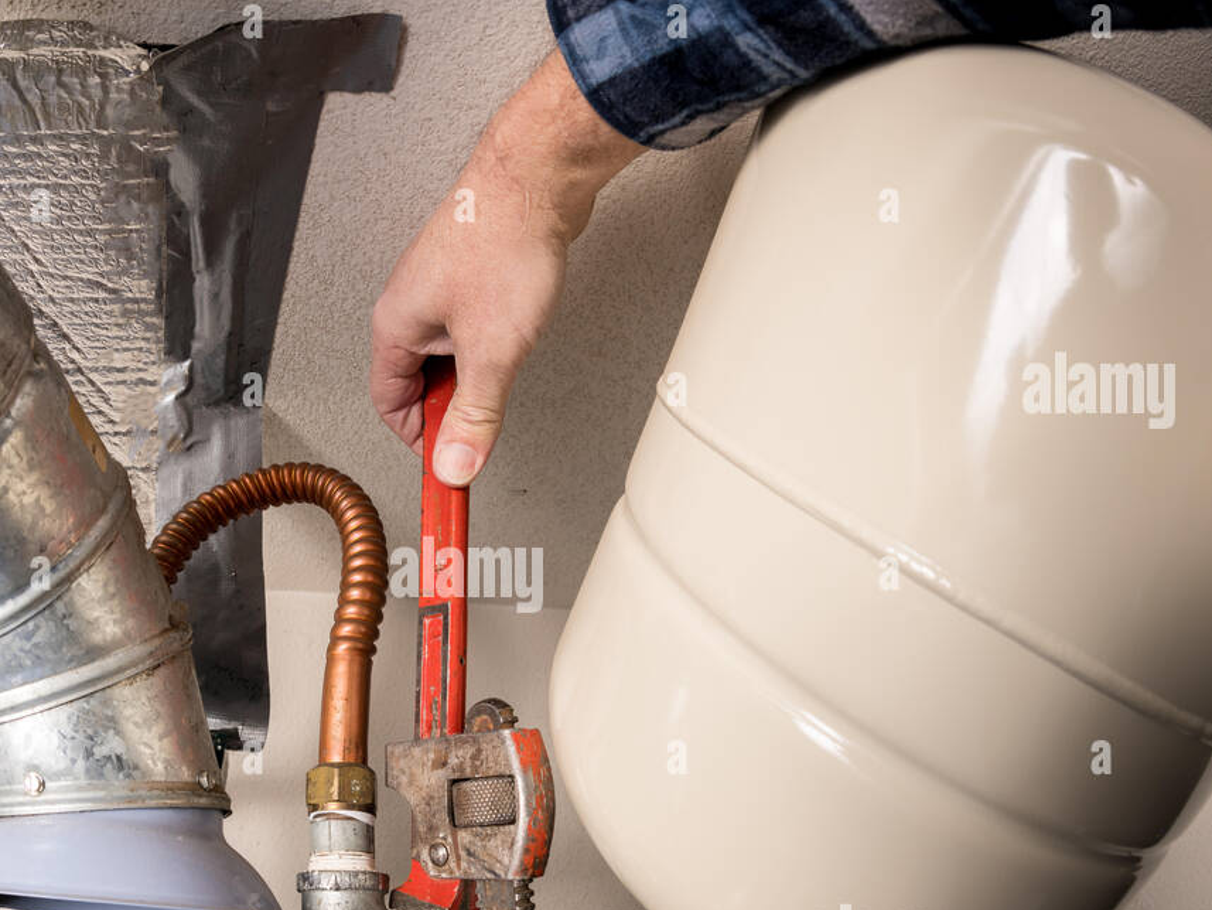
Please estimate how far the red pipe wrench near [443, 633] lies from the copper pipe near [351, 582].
The real-world distance between the red pipe wrench near [443, 633] and the copper pipe near [351, 582] is approximately 5.2 cm.
